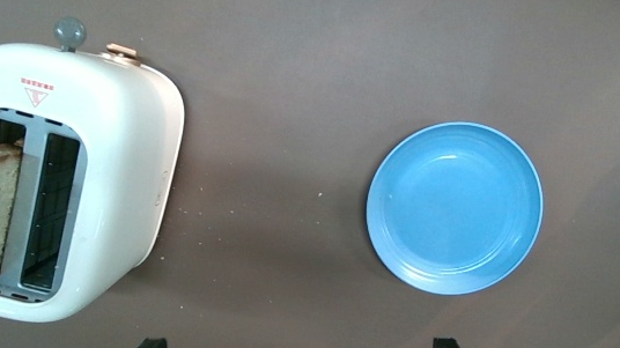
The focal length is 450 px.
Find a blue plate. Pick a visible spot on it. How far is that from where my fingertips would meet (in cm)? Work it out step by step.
Where the fingertips would meet: at (302, 347), depth: about 16.4 cm
Blue plate: at (456, 193), depth: about 52.0 cm
Ahead = object depth - fingertip depth = 52.0 - 16.4 = 35.6 cm
Right of the fingertips: about 15.6 cm
Down from the fingertips: about -4.5 cm
Straight-line distance = sqrt(ahead^2 + right^2 + down^2) = sqrt(35.6^2 + 15.6^2 + (-4.5)^2) = 39.1 cm
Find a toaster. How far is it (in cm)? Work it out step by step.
Location: (98, 118)
Opposite edges: (69, 19), (69, 315)
Size in the image = 315 - 19 = 296 px
Actual size: about 23.8 cm
Depth = focal length * actual size / size in the image = 450 * 23.8 / 296 = 36.2 cm
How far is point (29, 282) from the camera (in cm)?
36.6
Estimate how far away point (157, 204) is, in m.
0.476
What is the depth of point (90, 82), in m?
0.337
